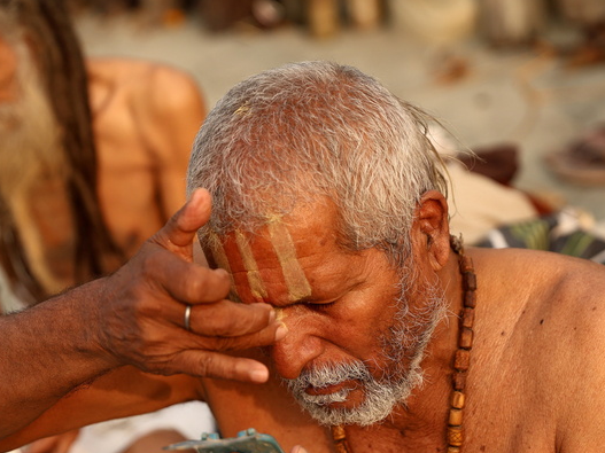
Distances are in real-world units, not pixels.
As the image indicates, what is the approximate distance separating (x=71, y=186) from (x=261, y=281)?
201 centimetres

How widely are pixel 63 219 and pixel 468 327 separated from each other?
213 cm

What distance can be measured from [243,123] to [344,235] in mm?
318

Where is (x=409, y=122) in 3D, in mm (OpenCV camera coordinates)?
(234, -229, 2413)

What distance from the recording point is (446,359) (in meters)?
2.62

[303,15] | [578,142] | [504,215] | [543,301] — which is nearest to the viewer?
[543,301]

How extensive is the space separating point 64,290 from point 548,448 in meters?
1.13

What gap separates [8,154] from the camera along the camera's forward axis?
4034mm

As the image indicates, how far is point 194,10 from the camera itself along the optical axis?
8.40 m

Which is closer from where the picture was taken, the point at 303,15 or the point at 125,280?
the point at 125,280

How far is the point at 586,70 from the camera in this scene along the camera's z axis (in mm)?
6483

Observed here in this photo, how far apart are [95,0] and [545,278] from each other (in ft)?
22.1

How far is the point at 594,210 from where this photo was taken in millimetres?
5222

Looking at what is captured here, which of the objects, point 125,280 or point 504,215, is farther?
point 504,215

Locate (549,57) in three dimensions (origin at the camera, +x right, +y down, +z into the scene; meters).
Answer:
(1.48, -1.02, 6.66)

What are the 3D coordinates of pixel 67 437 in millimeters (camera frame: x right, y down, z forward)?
(-831, 746, 3848)

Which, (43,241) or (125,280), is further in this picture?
(43,241)

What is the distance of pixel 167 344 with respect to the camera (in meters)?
2.12

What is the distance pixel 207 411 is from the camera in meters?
3.80

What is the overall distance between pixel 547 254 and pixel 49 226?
2.25 meters

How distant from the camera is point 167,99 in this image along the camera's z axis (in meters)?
4.07

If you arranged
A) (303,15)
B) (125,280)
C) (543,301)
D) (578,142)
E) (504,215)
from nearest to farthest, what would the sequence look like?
(125,280), (543,301), (504,215), (578,142), (303,15)

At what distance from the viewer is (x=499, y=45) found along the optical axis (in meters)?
6.95
